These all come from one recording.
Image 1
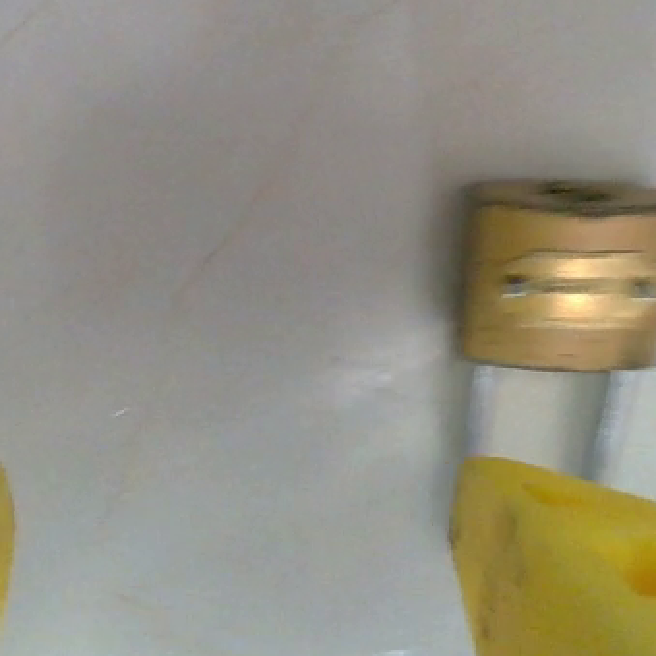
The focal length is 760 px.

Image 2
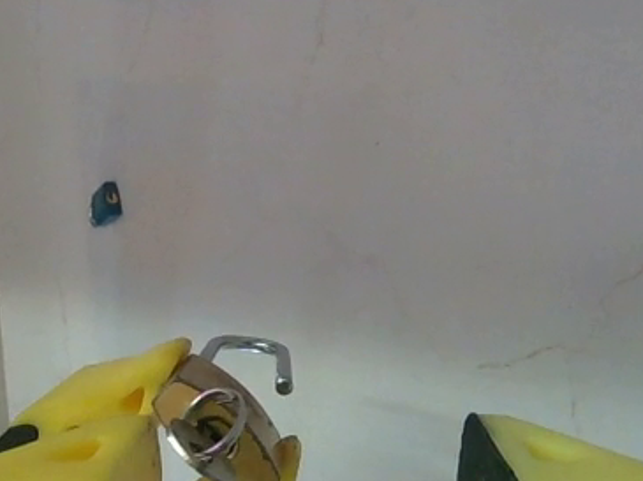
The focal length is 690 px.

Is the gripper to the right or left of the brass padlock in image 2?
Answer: Right
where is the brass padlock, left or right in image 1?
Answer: Right
